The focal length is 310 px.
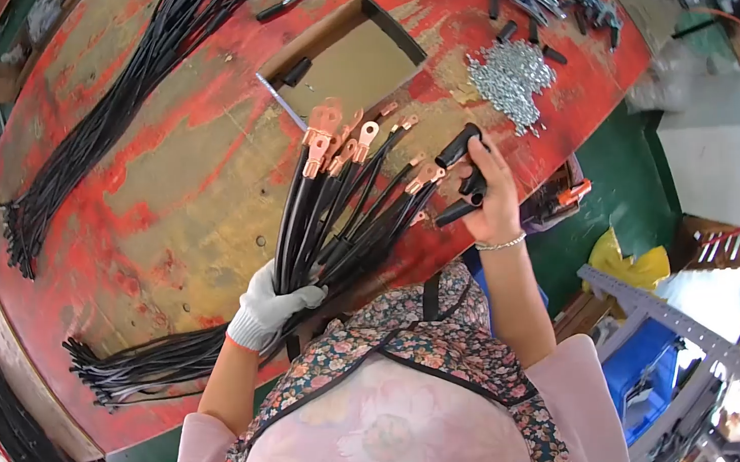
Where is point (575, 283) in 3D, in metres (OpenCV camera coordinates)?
(1.228, 0.306, 1.535)

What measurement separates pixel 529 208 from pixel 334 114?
0.786 meters

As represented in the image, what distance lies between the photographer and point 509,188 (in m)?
0.323

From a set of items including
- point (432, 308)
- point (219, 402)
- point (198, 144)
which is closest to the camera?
point (219, 402)

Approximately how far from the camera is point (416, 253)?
0.567 metres

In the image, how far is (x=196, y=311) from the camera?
0.569 m

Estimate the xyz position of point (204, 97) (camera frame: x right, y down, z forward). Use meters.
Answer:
(-0.310, -0.261, 0.499)

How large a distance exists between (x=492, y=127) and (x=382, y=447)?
0.539 meters

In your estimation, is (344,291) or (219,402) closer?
(219,402)

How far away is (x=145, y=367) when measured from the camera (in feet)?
1.877

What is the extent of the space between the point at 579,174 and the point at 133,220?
1.280 metres

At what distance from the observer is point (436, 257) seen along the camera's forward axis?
573 millimetres

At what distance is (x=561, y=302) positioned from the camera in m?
1.722

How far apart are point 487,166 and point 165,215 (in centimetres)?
58.8

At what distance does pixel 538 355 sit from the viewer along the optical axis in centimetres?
32.5

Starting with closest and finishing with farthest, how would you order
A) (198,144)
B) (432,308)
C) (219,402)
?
(219,402), (432,308), (198,144)

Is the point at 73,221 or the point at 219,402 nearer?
the point at 219,402

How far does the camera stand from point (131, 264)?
553mm

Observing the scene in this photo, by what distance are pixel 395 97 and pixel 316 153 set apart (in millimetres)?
342

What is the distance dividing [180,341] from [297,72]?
0.617 metres

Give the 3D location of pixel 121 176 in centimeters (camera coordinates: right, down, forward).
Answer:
(-53.7, -12.2, 51.6)

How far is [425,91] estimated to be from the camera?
52.2 cm
